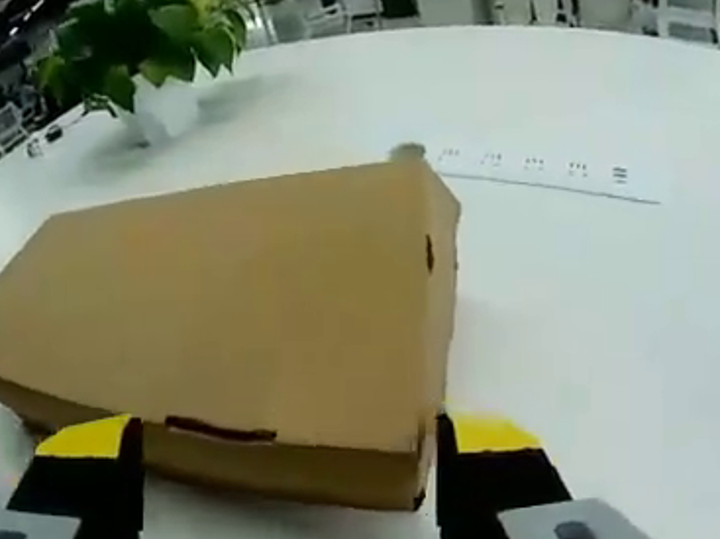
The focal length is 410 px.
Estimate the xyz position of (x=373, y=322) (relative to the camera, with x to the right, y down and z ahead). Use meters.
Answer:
(0.005, 0.017, 0.135)

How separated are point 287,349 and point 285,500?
9.8 centimetres

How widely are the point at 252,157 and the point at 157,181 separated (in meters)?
0.140

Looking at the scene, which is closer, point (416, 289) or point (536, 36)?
point (416, 289)

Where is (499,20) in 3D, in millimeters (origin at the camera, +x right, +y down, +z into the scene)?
(1188, -1903, 2711)

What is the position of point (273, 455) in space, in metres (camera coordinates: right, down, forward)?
(-0.024, 0.058, 0.116)

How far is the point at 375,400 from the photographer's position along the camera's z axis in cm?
11.3

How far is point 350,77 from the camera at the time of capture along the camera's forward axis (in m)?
0.624

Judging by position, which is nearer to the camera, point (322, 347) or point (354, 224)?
point (322, 347)

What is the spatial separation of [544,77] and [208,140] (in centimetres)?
49.0

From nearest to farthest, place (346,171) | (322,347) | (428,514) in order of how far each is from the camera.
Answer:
(322,347), (428,514), (346,171)

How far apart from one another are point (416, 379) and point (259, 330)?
5.8 cm

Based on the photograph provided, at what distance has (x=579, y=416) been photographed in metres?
0.182

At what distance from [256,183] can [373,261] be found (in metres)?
0.096

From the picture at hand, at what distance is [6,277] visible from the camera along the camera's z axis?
20.8 cm

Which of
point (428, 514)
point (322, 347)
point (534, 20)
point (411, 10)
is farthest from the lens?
point (411, 10)

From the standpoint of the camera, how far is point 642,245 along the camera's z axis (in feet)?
0.814

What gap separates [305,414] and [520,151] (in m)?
0.336

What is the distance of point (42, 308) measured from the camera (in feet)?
0.576

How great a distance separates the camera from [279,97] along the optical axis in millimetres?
631

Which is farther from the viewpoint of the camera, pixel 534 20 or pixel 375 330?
pixel 534 20

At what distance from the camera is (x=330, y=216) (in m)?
0.181

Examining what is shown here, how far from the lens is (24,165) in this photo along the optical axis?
0.854 metres
